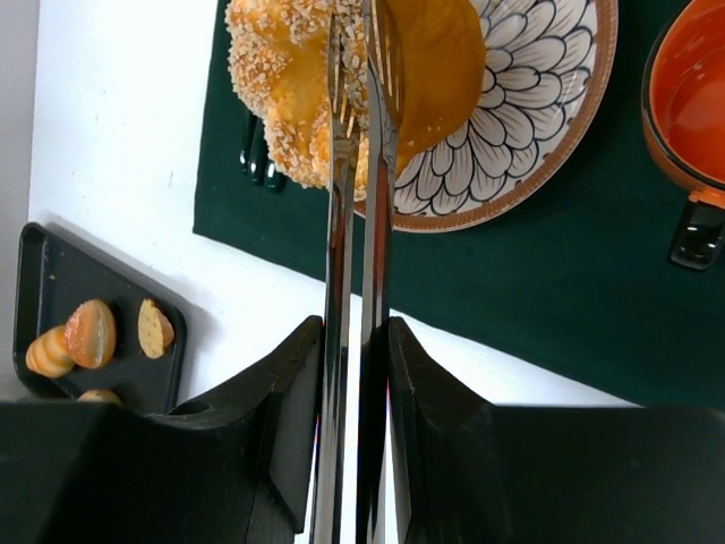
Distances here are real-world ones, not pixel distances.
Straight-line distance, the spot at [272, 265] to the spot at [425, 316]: 15.6 cm.
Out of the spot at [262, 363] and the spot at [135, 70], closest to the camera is the spot at [262, 363].
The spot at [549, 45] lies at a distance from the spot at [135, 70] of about 43.2 cm.
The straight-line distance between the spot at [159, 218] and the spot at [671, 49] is 46.2 cm.
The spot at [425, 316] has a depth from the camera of 31.7 cm.
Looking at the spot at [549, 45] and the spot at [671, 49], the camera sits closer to the spot at [671, 49].
